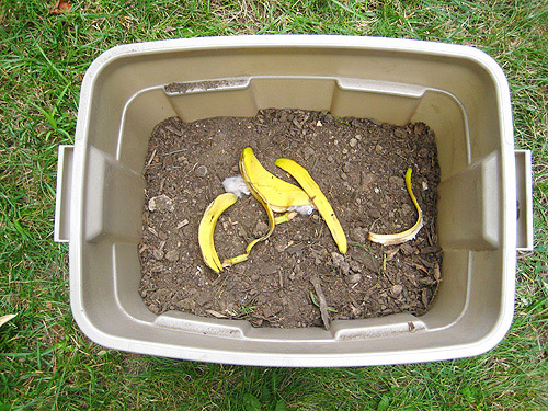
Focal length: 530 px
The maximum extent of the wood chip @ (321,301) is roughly 0.087 m.
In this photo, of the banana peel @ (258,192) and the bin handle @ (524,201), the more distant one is the banana peel.
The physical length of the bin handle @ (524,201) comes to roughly 0.132 m.
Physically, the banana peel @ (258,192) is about 0.175 m in length.
